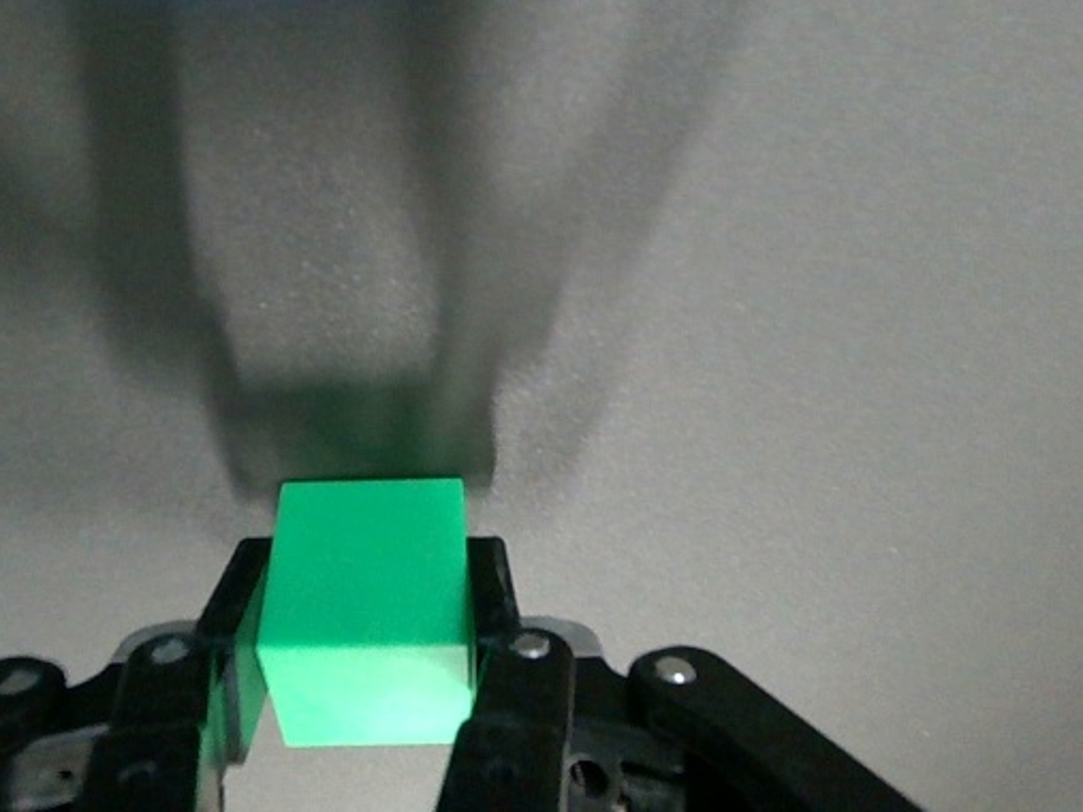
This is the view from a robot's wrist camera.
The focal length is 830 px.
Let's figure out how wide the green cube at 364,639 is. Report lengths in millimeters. 33
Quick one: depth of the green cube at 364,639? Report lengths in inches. 5.2
